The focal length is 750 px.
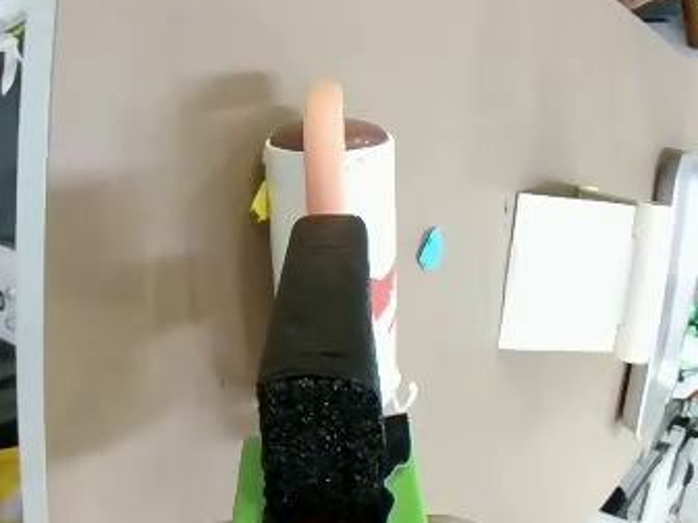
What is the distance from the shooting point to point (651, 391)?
1.040 metres

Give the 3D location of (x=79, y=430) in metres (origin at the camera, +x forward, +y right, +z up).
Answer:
(0.221, -0.083, -0.054)

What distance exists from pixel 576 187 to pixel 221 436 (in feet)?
1.287

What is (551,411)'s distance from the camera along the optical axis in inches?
24.59

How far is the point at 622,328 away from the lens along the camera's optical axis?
487 mm

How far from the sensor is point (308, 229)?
0.586 feet

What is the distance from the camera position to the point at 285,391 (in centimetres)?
11.7

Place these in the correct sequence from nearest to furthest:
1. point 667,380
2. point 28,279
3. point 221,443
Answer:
point 28,279
point 221,443
point 667,380

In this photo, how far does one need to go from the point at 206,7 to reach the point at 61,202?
82mm

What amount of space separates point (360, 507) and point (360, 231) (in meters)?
0.077

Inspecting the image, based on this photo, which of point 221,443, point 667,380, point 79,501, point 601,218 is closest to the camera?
point 79,501

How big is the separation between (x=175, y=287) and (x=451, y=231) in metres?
0.194

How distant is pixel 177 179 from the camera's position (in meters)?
0.237

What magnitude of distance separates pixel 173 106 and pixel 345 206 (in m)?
0.067

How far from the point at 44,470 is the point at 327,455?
13.4cm

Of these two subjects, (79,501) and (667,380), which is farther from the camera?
(667,380)

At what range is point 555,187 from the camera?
0.530 meters

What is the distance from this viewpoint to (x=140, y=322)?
23.5cm

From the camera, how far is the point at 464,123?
394 mm

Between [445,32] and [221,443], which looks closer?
[221,443]

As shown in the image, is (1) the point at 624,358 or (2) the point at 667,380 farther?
(2) the point at 667,380

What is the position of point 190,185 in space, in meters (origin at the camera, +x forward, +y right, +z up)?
(0.241, -0.052, 0.025)

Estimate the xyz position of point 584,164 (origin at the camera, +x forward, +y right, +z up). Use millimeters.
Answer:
(582, 189, 75)
